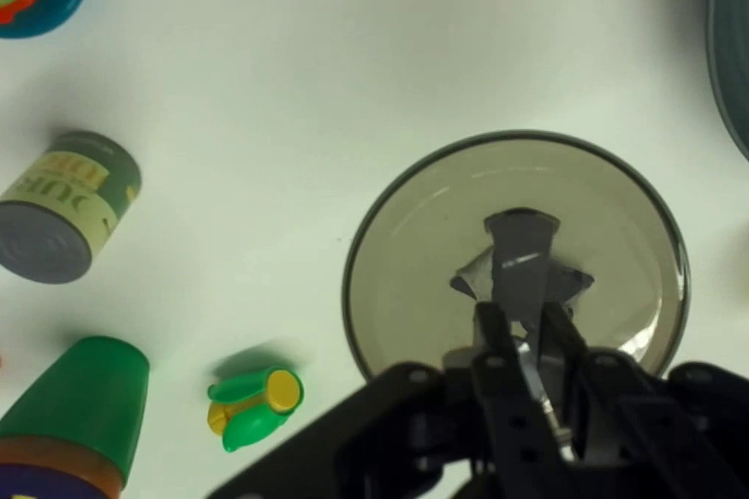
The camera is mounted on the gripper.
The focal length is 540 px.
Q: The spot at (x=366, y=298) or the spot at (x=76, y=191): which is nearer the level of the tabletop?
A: It's the spot at (x=76, y=191).
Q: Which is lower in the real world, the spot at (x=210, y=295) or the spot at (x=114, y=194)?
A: The spot at (x=210, y=295) is lower.
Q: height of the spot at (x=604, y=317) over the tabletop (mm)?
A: It's 122 mm up.
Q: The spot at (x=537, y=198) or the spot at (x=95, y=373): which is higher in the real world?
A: The spot at (x=537, y=198) is higher.
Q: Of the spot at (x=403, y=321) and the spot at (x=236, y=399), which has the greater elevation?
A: It's the spot at (x=403, y=321).
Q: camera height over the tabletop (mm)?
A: It's 246 mm up.
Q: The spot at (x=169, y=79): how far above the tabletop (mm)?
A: It's 0 mm up.
